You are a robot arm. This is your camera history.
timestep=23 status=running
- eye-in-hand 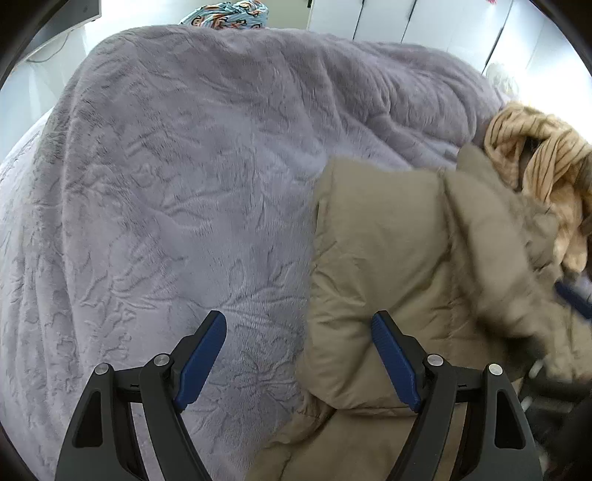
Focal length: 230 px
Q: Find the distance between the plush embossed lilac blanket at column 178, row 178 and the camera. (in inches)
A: Close to 5.8 in.
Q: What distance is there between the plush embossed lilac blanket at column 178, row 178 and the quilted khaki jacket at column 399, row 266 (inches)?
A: Straight line: 6.5 in.
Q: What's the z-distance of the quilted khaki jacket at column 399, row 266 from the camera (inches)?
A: I'd estimate 5.2 in.
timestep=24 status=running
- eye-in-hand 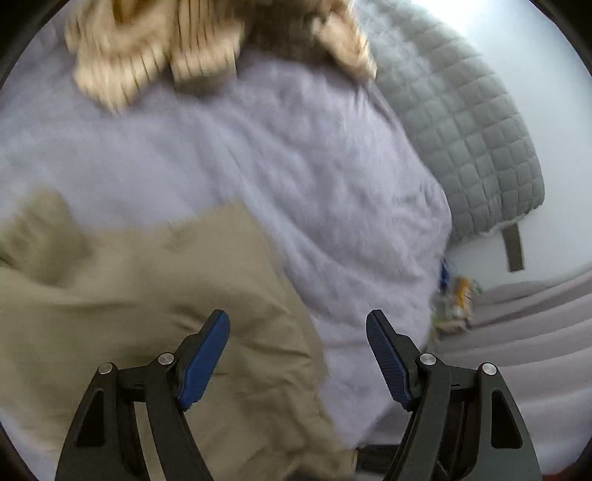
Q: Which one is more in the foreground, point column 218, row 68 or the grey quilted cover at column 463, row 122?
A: That's point column 218, row 68.
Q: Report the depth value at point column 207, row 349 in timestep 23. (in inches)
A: Maybe 3.4 in.
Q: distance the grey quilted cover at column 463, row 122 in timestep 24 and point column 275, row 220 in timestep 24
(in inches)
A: It's about 25.0 in.
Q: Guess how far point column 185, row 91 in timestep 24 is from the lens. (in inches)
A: I'd estimate 10.5 in.
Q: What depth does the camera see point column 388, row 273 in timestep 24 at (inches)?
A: Estimated at 15.0 in.
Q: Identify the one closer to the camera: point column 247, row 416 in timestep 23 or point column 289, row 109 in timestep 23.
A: Point column 247, row 416 in timestep 23, I think.
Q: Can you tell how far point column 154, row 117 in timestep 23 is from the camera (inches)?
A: Point column 154, row 117 in timestep 23 sits about 5.4 in away.
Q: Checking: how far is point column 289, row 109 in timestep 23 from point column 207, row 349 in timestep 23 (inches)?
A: Approximately 9.4 in.
